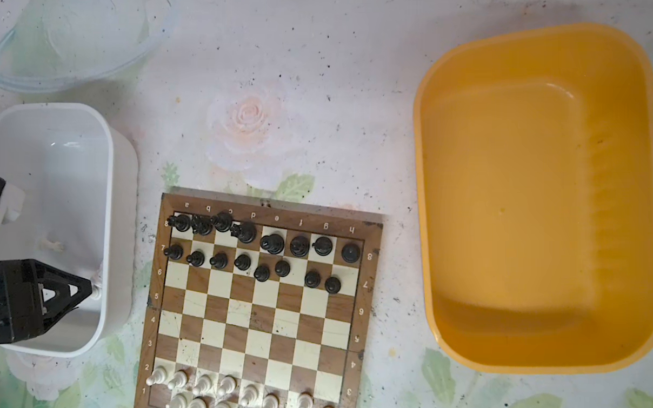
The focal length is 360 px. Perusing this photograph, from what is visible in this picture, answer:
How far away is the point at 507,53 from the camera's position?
0.340 metres

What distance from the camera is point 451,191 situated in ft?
1.224

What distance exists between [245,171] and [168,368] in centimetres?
21.9

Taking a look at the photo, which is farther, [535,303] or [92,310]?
[92,310]

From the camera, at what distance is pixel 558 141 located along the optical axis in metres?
0.373

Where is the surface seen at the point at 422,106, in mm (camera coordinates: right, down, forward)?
(79, -75, 340)

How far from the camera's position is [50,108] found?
0.358 metres

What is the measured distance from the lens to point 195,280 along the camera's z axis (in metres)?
0.370

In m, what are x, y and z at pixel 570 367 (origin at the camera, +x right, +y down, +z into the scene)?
(0.180, 0.117, 0.288)

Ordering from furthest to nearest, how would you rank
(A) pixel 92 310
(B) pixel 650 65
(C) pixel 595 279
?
(A) pixel 92 310
(C) pixel 595 279
(B) pixel 650 65

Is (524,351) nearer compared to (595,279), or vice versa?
(524,351)

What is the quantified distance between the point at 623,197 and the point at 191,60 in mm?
426

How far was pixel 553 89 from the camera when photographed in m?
0.377

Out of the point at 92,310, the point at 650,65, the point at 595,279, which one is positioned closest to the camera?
the point at 650,65

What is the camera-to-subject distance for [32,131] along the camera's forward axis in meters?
0.395

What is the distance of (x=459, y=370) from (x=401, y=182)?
0.590ft

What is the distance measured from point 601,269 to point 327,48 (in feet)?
1.046

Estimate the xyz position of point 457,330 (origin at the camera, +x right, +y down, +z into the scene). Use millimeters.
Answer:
(118, 112, 345)

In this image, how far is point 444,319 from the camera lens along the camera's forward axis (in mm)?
342

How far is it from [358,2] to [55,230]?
424mm

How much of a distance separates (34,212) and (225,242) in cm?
26.0

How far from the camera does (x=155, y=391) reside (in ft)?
1.173

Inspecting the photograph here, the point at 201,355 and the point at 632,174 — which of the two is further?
the point at 201,355
